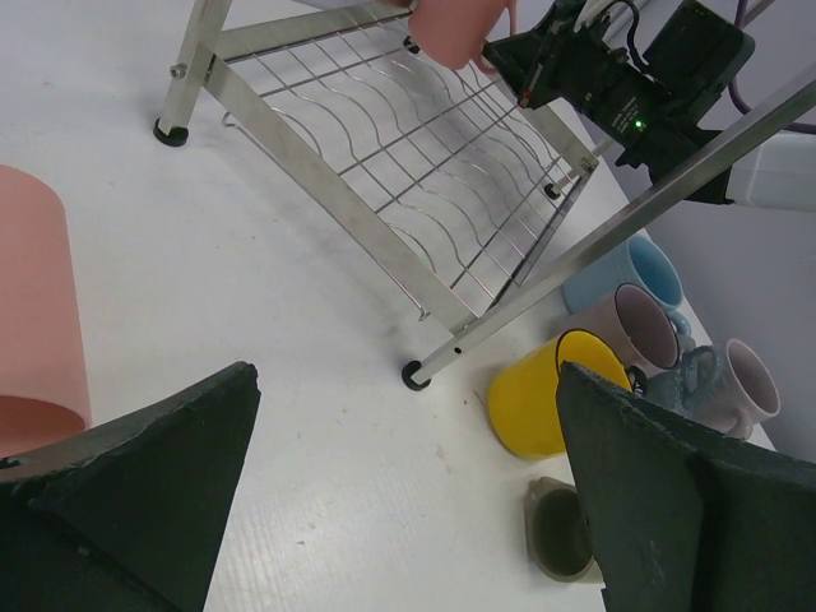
How far the fingers are from the pink cup seen at (x=43, y=381)?
Around 15 cm.
How far sideways must you move the gripper to be aligned with the yellow cup seen at (x=523, y=408)?
Right by 9 cm.
how far to the mauve mug seen at (x=627, y=319) from the fingertips
Around 39 cm.
what sideways move puts the gripper in line with the rack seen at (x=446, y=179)?
Right by 4 cm.
How far does the TCP still need to travel forward to reach the level of the rack?
Around 38 cm.
How much farther forward along the gripper's pointing direction is the yellow cup seen at (x=523, y=408) than the fingertips?
Around 11 cm.
